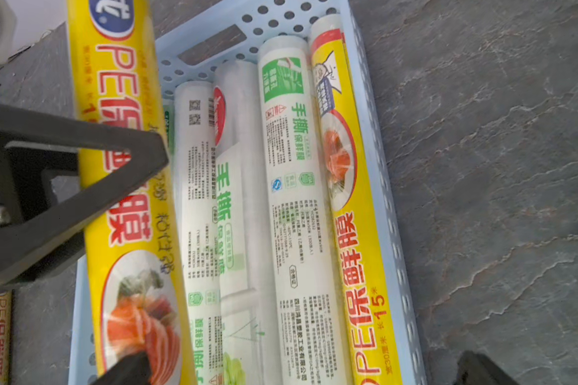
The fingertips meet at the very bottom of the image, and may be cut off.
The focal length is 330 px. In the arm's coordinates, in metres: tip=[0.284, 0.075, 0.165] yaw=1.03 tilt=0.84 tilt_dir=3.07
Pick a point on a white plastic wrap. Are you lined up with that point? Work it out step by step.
White plastic wrap: at (291, 228)
Where the gripper would land if lowered straight down: (389, 332)
Error right in the image ≈ -0.060 m
Error up in the image ≈ 0.059 m
Image right, in the arm's axes = (cos(yaw), sin(yaw)) = (cos(1.03), sin(1.03)) = (0.515, 0.857)
Image up, in the arm's axes = (-sin(yaw), cos(yaw)) = (-0.857, 0.515)
Move = error right × image right + error up × image up = -0.060 × (0.515, 0.857) + 0.059 × (-0.857, 0.515) = (-0.081, -0.021) m
Goal = tip + move = (0.284, 0.075) + (-0.081, -0.021) = (0.203, 0.054) m
Distance to move = √((-0.081)² + (-0.021)²) = 0.084 m
Lined up (within 0.02 m)? 0.084 ≥ 0.02, so no
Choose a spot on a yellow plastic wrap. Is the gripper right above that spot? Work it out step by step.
Yellow plastic wrap: at (130, 228)
Where the gripper would land if lowered straight down: (389, 332)
Error right in the image ≈ -0.082 m
Error up in the image ≈ 0.045 m
Image right, in the arm's axes = (cos(yaw), sin(yaw)) = (cos(1.03), sin(1.03)) = (0.515, 0.857)
Image up, in the arm's axes = (-sin(yaw), cos(yaw)) = (-0.857, 0.515)
Move = error right × image right + error up × image up = -0.082 × (0.515, 0.857) + 0.045 × (-0.857, 0.515) = (-0.081, -0.047) m
Goal = tip + move = (0.284, 0.075) + (-0.081, -0.047) = (0.203, 0.028) m
Distance to move = √((-0.081)² + (-0.047)²) = 0.094 m
Lined up (within 0.02 m)? 0.094 ≥ 0.02, so no
